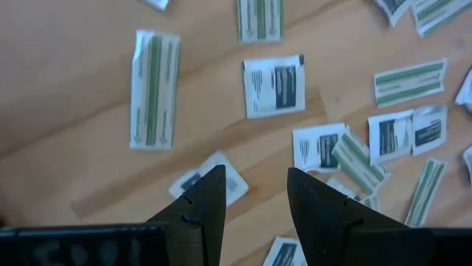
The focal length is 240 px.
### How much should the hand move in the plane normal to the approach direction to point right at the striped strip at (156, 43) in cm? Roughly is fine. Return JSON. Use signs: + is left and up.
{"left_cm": 7, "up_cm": 6}

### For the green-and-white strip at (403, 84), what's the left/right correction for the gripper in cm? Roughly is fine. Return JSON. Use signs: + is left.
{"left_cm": -16}

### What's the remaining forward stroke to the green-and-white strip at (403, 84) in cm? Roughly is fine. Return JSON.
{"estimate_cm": 15}

